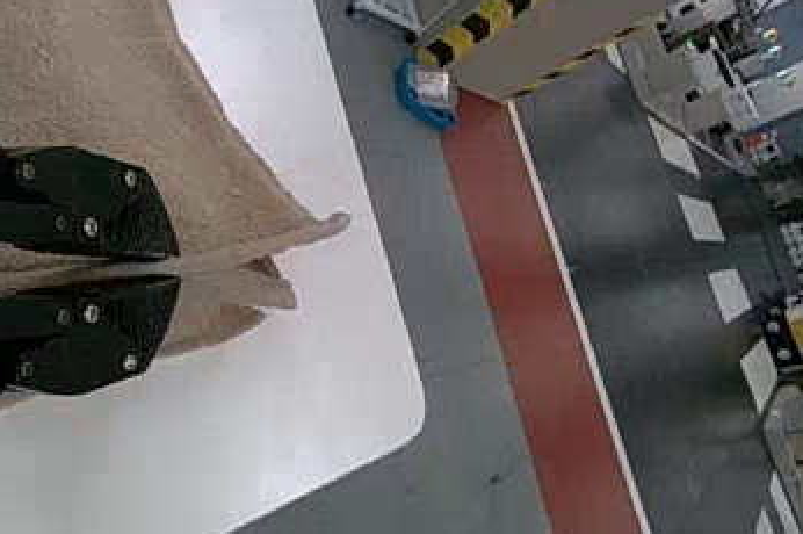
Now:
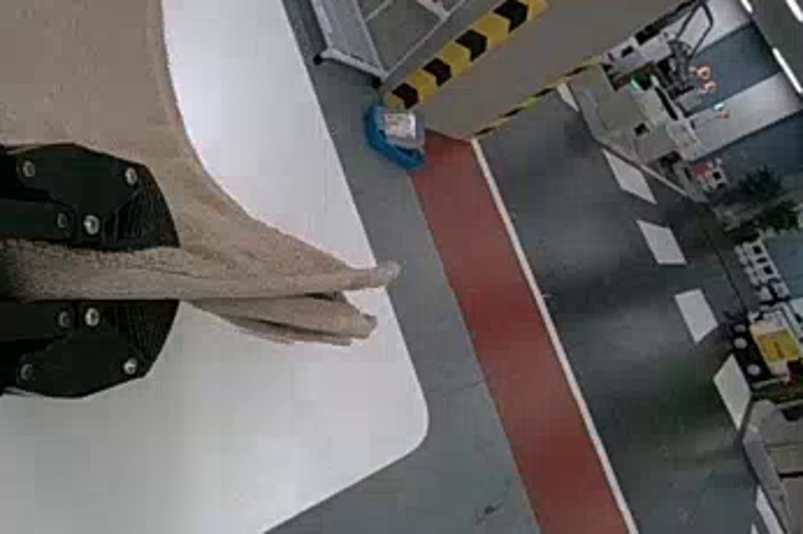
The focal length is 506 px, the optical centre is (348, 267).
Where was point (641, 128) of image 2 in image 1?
[693, 95]
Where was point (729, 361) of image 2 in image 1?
[759, 344]
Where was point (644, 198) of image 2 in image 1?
[687, 170]
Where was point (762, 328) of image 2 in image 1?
[799, 312]
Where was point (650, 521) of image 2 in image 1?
[658, 499]
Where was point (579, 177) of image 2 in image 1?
[618, 146]
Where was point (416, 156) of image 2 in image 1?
[447, 117]
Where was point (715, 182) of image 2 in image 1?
[768, 155]
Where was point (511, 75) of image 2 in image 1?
[555, 34]
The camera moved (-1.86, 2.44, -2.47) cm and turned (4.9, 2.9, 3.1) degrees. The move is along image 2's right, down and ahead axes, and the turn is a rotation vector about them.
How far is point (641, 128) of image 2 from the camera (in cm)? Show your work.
In image 1: (693, 95)
Lens distortion: small
Corrected for the turn = (693, 95) rotated by (-4.9, -2.9, -3.1) degrees = (641, 130)
Parallax in y = 130 - 128 = 2 px, too small to triangulate
Depth ≈ 710.4 cm
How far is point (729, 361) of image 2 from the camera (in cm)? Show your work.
In image 1: (759, 344)
Lens distortion: small
Corrected for the turn = (759, 344) rotated by (-4.9, -2.9, -3.1) degrees = (728, 364)
Parallax in y = 364 - 361 = 3 px, too small to triangulate
Depth ≈ 661.5 cm
